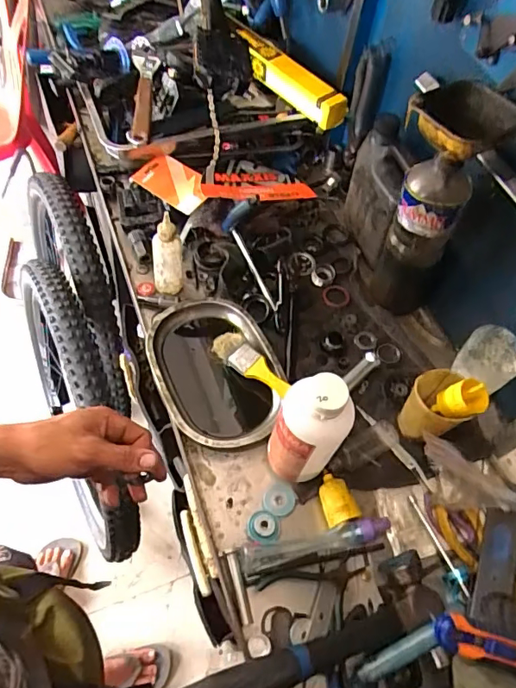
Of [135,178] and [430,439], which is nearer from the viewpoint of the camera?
[430,439]

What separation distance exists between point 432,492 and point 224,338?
1.082 feet

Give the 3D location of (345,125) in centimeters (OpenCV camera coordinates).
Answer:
(14.8, -37.0, 83.4)

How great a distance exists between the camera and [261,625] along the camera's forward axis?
51.6 cm

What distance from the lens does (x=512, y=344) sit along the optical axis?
62.5 cm

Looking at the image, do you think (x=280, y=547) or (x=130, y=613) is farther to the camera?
(x=130, y=613)

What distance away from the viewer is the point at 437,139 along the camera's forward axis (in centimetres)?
49.8

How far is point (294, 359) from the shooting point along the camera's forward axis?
0.708 m

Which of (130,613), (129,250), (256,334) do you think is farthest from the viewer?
(130,613)

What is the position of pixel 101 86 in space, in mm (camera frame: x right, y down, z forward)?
(-258, -424, 811)

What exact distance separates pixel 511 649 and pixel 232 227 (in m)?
0.633

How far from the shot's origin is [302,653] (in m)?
0.475

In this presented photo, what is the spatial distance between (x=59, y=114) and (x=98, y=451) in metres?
0.925

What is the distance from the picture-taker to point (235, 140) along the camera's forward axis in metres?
0.859

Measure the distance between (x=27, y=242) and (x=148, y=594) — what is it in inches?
50.46

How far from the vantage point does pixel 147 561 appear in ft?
4.305

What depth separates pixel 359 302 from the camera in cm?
74.1

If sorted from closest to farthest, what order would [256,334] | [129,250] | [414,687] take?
[414,687] < [256,334] < [129,250]

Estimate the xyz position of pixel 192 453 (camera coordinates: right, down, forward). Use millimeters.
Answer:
(-80, 134, 603)

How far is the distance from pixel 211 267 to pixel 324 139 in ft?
1.082

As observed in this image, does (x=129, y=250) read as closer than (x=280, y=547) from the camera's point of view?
No

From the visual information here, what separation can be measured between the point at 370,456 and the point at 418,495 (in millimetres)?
73

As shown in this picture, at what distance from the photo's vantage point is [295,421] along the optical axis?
482 mm
